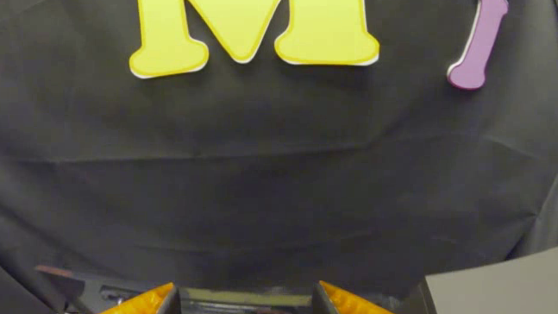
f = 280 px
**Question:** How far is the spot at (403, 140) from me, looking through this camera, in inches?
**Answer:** About 19 inches.

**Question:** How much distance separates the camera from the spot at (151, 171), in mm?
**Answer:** About 452 millimetres.

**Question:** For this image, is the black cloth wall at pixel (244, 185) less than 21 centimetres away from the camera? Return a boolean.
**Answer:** False

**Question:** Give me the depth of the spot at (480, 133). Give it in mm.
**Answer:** About 492 millimetres.

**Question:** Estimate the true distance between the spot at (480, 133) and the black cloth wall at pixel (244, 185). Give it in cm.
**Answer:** About 53 centimetres.

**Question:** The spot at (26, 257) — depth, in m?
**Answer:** About 0.58 metres.

